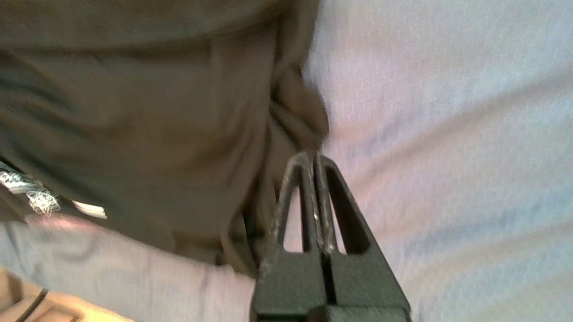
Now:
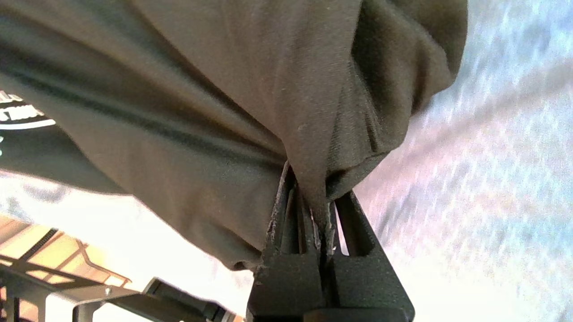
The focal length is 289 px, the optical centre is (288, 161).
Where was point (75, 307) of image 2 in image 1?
out of view
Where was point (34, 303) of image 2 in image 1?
out of view
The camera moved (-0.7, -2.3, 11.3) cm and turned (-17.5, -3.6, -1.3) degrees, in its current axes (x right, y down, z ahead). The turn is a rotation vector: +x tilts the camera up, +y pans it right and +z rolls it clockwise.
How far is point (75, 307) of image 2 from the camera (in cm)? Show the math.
In image 1: out of view, so can't triangulate
Depth ≈ 43.7 cm
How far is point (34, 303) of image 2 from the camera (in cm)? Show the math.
In image 1: out of view, so can't triangulate
Depth ≈ 46.4 cm
